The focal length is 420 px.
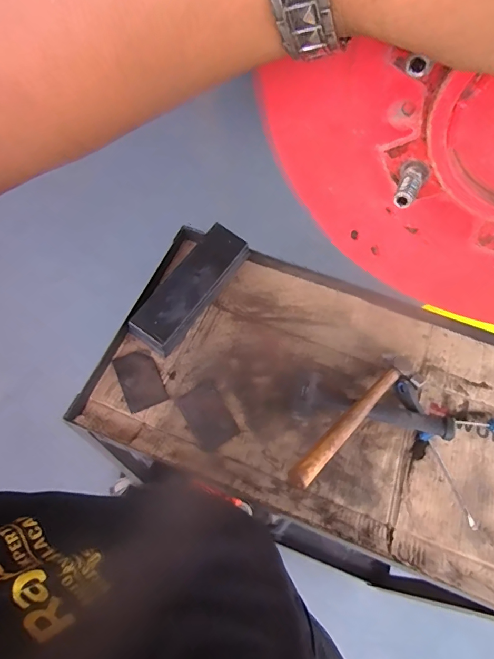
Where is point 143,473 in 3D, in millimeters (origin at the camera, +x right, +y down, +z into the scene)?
(-167, 233, 680)

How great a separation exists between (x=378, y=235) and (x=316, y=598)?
1.285 metres

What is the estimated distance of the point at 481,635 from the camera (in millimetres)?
1267

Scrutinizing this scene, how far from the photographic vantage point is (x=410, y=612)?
1.255 meters

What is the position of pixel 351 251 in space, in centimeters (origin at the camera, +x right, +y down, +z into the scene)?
(8.1, -6.0, 32.4)

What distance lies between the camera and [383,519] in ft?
2.206

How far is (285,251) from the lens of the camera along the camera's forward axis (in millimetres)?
1008

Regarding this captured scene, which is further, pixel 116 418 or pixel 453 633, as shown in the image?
pixel 453 633

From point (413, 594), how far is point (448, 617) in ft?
0.770

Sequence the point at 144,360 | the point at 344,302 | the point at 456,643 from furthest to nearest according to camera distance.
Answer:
1. the point at 456,643
2. the point at 344,302
3. the point at 144,360

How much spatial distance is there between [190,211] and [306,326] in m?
0.336

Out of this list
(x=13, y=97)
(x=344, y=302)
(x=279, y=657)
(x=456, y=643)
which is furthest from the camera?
(x=456, y=643)

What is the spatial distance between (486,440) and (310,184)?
66.0 cm

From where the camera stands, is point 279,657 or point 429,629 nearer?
point 279,657

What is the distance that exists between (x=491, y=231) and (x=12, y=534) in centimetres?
32.1

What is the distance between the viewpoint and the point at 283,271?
89.3 centimetres

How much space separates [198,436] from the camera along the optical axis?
2.375ft

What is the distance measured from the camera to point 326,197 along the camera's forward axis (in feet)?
0.967

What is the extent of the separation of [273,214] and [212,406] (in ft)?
1.519

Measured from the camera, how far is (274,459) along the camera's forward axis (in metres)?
0.710

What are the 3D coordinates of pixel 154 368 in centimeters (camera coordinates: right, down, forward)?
(-17.1, 7.2, 77.6)

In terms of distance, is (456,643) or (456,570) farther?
(456,643)

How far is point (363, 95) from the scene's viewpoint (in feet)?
0.721
